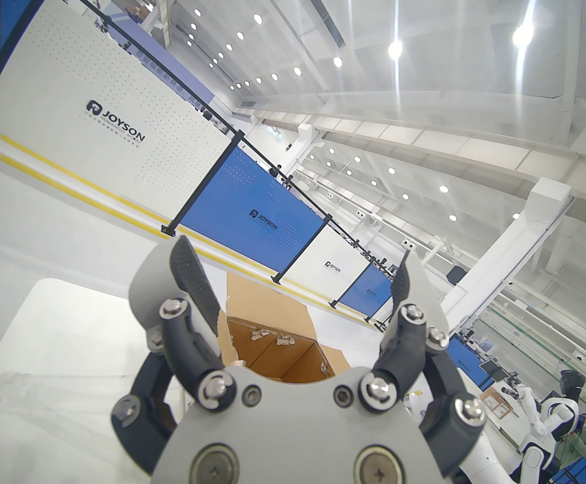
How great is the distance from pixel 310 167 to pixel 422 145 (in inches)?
236.13

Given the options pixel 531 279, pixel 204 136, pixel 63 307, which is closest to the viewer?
pixel 63 307

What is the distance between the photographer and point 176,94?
1.63 meters

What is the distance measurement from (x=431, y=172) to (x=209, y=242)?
8.80m

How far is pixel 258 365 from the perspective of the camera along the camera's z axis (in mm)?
564

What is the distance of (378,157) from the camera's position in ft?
32.32

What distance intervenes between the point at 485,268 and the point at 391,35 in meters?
7.76

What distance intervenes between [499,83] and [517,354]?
355.17 inches

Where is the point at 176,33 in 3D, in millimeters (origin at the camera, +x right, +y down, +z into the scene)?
(-6317, -10772, 10488)

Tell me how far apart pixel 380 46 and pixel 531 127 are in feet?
17.69

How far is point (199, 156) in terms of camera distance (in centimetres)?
192.2

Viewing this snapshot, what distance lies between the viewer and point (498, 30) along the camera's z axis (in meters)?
4.66

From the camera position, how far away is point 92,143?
60.82 inches

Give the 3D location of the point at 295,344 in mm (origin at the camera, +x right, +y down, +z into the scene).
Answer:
(-8, 275, 583)

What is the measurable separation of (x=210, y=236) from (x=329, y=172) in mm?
10556

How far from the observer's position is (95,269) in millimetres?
1212

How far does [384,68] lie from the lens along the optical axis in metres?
7.74

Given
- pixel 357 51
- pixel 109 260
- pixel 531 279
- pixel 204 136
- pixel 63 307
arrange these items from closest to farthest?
pixel 63 307, pixel 109 260, pixel 204 136, pixel 531 279, pixel 357 51

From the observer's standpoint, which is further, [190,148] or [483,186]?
[483,186]

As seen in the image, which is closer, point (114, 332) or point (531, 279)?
point (114, 332)

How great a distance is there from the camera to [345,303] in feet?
13.54

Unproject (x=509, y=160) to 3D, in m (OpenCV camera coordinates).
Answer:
(5.976, -2.317, 5.789)
